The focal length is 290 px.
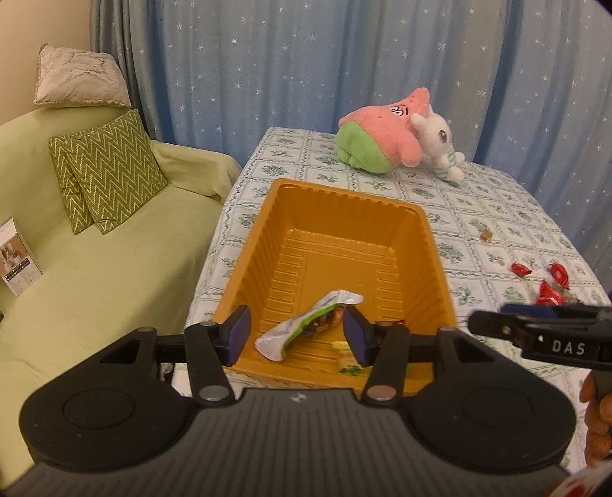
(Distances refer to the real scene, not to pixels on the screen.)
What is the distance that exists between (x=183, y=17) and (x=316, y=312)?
1207mm

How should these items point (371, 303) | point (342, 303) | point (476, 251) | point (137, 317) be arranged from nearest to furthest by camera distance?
point (342, 303) < point (371, 303) < point (476, 251) < point (137, 317)

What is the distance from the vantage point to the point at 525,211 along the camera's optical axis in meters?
0.56

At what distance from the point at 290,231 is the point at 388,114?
340 mm

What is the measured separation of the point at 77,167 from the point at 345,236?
92.9cm

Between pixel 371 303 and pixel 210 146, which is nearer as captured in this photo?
pixel 371 303

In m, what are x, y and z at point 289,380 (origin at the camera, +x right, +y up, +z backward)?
(-0.006, -0.098, -0.186)

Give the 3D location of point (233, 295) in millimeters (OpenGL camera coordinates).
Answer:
(-54, -46, -236)

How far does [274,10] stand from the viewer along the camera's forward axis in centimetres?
71.1

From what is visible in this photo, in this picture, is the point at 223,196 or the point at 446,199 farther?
the point at 223,196

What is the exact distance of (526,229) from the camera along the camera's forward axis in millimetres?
491

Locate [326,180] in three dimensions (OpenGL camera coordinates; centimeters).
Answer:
(5.5, 11.8, -53.8)

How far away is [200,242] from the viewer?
0.90 m

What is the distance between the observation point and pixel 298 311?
0.31m

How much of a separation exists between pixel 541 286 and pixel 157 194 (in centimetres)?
123.2

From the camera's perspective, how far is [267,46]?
2.645ft

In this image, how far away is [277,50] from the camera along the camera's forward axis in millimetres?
797

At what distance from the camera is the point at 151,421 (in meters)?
0.05

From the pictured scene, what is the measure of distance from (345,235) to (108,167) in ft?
2.95

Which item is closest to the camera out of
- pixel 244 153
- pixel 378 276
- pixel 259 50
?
pixel 378 276

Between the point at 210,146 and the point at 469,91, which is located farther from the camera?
the point at 210,146

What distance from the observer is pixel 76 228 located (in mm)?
813

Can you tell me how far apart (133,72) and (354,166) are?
42.98 inches
